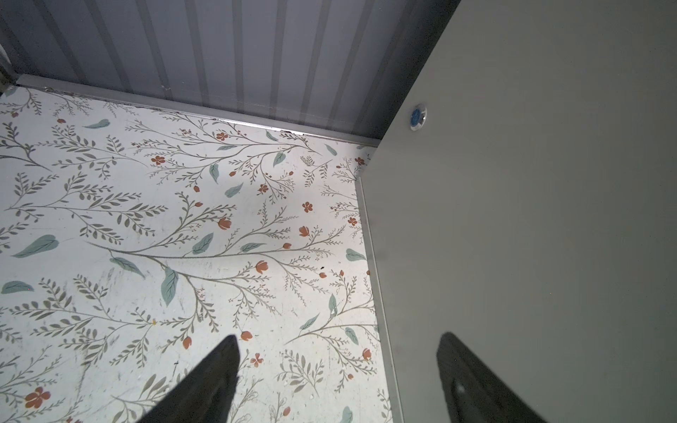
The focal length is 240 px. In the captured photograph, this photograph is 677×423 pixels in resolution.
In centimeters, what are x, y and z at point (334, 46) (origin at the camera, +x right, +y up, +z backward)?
(-0.6, 23.9, -36.6)

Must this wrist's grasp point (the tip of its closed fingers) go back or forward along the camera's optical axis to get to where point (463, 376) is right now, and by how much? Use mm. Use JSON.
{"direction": "back", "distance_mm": 18}

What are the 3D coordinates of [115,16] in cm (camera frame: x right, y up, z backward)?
(-29.2, 23.9, -30.9)

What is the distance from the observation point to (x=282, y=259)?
1.040 ft

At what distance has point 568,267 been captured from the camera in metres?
0.13

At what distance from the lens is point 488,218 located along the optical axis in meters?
0.18

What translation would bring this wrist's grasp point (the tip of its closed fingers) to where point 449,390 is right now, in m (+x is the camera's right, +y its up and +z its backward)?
(0.042, -0.011, 0.007)

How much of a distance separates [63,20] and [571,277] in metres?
0.58

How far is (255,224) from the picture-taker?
1.079 ft

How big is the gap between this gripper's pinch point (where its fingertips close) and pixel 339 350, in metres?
0.22

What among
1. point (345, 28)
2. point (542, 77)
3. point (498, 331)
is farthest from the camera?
point (345, 28)

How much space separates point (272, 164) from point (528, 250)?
0.34 m

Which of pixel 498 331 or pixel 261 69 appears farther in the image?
pixel 261 69

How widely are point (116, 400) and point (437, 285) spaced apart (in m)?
0.31

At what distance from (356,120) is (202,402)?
484 mm

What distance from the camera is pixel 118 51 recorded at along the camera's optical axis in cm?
34.3

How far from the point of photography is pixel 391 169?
12.15 inches

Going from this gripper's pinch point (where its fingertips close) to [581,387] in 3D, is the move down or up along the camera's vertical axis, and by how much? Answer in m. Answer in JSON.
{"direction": "down", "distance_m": 0.036}

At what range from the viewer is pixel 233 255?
0.985 ft

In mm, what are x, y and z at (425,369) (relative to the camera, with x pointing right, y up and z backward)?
(86, -147, -235)

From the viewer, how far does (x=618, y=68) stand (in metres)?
0.11

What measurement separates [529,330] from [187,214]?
1.178 feet

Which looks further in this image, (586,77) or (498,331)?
(498,331)

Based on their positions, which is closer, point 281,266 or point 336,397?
point 336,397

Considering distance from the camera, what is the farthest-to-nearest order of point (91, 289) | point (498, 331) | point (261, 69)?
point (261, 69)
point (91, 289)
point (498, 331)

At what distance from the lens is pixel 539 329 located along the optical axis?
0.14 meters
